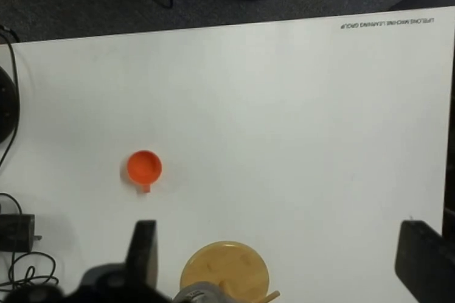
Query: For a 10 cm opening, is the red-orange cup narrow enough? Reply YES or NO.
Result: YES
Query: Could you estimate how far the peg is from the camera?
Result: 83.5 cm
